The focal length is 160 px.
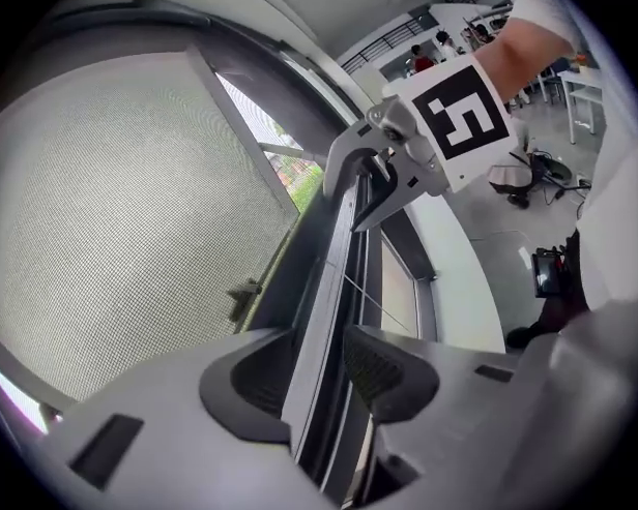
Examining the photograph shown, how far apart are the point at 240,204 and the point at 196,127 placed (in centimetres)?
26.6

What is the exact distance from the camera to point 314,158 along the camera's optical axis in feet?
1.49

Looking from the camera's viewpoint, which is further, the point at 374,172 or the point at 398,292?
the point at 398,292

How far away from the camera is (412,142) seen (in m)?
0.10

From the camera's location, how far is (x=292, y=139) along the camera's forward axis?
43.9cm

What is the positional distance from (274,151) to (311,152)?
12.5 centimetres

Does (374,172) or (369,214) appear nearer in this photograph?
(369,214)

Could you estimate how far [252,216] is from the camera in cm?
46.7

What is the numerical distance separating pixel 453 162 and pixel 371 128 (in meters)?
0.08

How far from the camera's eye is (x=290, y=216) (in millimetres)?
614

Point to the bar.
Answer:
[322, 300]

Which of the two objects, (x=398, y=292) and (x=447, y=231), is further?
(x=447, y=231)

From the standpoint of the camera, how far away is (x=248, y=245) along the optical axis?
444 millimetres

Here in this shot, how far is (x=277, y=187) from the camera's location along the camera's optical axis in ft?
1.80

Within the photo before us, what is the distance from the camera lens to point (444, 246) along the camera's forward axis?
825 mm

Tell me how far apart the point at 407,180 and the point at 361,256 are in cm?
12.3

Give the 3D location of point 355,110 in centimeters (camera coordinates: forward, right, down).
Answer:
(142.4, 44.0, -172.2)

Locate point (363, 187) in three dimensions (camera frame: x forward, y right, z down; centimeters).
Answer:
(38.3, 11.6, -17.7)
